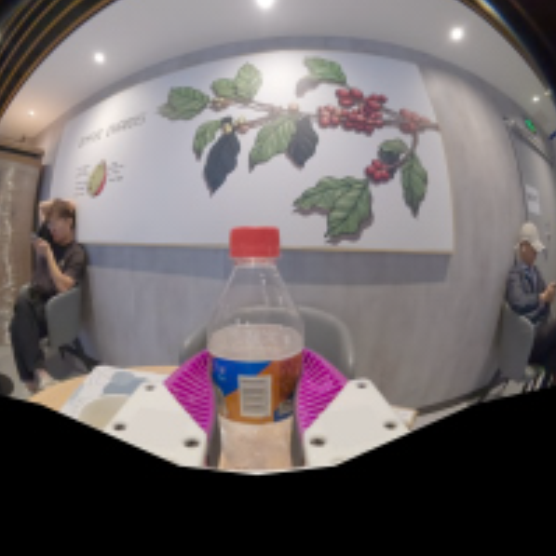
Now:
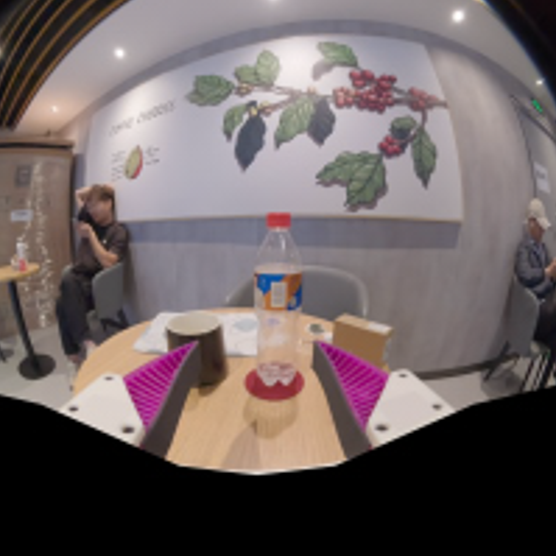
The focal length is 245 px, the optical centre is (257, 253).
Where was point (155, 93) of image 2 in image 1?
[127, 104]
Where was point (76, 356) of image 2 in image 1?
[31, 384]
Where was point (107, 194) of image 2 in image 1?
[68, 211]
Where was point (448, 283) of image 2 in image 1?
[436, 318]
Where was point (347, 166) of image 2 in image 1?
[329, 192]
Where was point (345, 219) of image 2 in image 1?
[324, 252]
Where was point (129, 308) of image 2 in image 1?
[86, 337]
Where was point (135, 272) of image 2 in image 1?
[92, 299]
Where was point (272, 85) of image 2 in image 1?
[251, 100]
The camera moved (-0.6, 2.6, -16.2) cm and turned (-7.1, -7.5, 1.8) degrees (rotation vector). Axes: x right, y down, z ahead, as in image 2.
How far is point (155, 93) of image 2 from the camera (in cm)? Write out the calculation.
Match in image 1: (127, 104)
Lens distortion: too large to triangulate
Estimated depth ~ 146.1 cm
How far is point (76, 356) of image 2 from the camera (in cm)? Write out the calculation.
Match in image 1: (31, 384)
Lens distortion: too large to triangulate
Estimated depth ~ 117.8 cm
